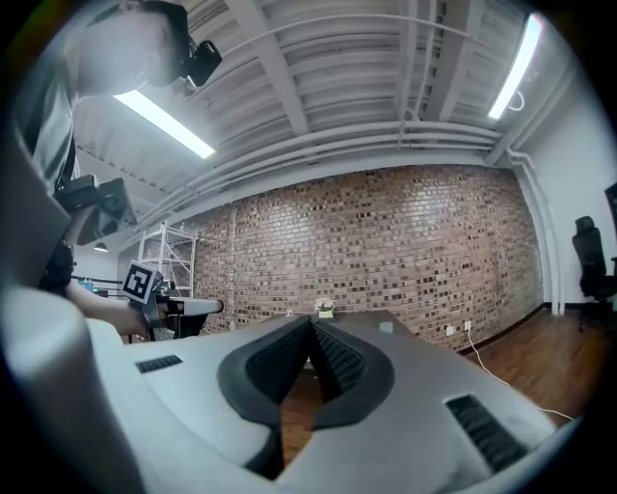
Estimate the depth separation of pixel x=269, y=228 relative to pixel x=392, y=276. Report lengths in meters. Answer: approximately 0.46 meters
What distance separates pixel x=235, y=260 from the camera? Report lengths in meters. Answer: approximately 1.84 meters
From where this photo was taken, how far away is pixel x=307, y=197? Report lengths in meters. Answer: approximately 1.75 meters
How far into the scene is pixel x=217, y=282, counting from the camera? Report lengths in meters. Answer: approximately 1.85 meters
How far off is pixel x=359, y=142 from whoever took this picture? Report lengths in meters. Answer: approximately 1.34 meters
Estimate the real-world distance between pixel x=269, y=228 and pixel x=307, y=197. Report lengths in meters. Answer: approximately 0.61 meters
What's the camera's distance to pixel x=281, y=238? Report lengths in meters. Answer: approximately 1.72 meters
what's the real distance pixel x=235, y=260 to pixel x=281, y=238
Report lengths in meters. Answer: approximately 0.72 meters
